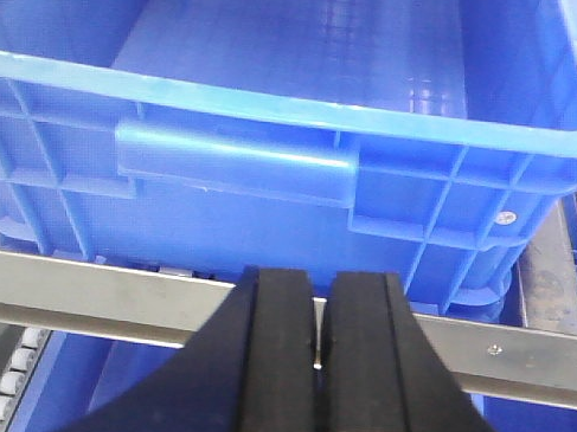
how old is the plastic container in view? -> Can't tell its age from a photo.
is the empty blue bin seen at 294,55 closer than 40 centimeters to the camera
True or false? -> false
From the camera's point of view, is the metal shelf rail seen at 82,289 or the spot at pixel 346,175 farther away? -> the metal shelf rail seen at 82,289
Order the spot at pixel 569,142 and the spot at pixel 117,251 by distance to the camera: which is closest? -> the spot at pixel 569,142
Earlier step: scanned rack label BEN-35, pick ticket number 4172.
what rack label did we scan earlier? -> BEN-35
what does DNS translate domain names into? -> IP addresses
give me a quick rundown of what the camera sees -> A blue plastic bin with a ribbed front sits behind a metal rail, and its visible interior looks empty. Two dark gripper fingers reach in from the bottom, and there's a strip of small pale rollers at the lower left. More blue shows below the rail.
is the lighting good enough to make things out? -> Yes, bright and clear
